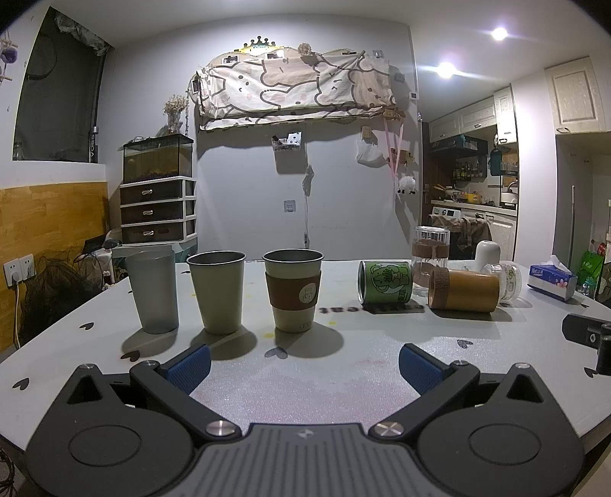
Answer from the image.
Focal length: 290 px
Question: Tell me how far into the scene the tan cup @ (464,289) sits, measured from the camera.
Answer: 409 mm.

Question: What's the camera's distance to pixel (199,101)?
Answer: 1099 mm.

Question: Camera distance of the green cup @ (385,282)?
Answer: 447 mm.

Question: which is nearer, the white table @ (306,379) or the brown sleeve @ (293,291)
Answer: The white table.

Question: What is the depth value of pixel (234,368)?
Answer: 303 mm.

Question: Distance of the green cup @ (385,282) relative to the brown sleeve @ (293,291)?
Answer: 167 mm.

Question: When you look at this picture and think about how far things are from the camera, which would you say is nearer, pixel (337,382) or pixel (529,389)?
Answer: Pixel (529,389).

